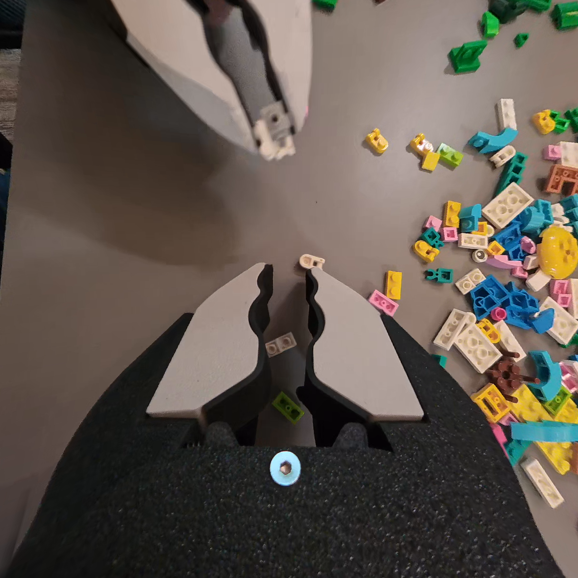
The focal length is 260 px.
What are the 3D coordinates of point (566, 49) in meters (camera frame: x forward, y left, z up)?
(0.183, -0.195, 0.168)

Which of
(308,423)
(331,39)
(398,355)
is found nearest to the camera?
(398,355)

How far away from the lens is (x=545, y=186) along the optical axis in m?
0.165

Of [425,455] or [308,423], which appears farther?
[308,423]

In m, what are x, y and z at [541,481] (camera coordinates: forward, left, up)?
(0.140, -0.136, -0.104)

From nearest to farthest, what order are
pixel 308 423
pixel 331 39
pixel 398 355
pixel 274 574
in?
pixel 274 574, pixel 398 355, pixel 308 423, pixel 331 39

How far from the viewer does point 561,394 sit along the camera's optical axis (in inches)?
5.83

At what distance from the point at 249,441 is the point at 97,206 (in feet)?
0.516

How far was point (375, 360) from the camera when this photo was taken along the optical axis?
76mm

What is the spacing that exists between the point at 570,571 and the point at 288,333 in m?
0.196

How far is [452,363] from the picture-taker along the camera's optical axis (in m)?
0.150

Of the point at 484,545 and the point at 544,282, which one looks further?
the point at 544,282

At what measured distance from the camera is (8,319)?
138 mm

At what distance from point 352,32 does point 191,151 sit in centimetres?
13.7

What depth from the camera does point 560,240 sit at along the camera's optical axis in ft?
0.494

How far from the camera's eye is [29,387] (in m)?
0.135

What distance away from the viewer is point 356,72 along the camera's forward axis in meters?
0.171

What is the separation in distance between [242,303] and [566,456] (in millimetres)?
196

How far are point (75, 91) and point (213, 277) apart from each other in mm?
142

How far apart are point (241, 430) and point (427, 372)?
10.5 cm

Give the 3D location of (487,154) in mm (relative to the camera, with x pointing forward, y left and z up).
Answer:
(169, -129, 87)

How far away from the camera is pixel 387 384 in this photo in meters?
0.070

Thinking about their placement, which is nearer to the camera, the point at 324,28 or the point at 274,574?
the point at 274,574
